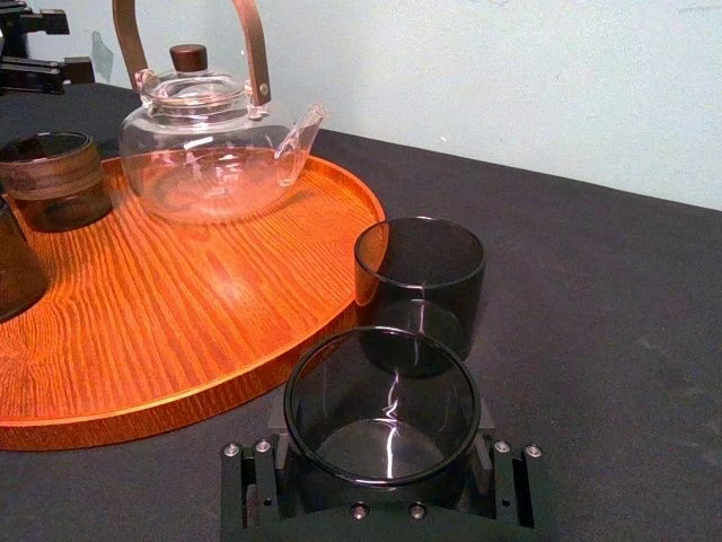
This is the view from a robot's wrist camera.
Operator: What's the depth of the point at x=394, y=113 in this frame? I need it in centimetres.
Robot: 50.1 cm
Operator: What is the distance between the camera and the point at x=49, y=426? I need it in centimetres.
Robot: 18.6 cm
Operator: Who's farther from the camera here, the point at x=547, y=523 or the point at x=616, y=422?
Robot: The point at x=616, y=422
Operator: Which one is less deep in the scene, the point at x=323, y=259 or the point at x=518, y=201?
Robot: The point at x=323, y=259
